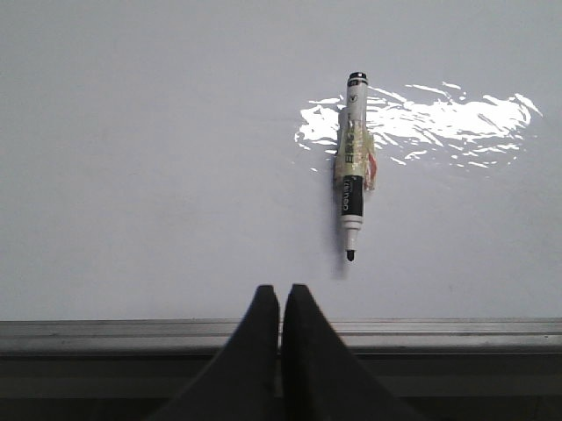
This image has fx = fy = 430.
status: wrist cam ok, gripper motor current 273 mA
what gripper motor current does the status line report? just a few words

273 mA

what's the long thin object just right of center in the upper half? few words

A black-and-white marker

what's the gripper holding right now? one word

Nothing

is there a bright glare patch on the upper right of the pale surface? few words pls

Yes, there is

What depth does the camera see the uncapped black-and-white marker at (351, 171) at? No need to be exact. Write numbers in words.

Twenty-nine centimetres

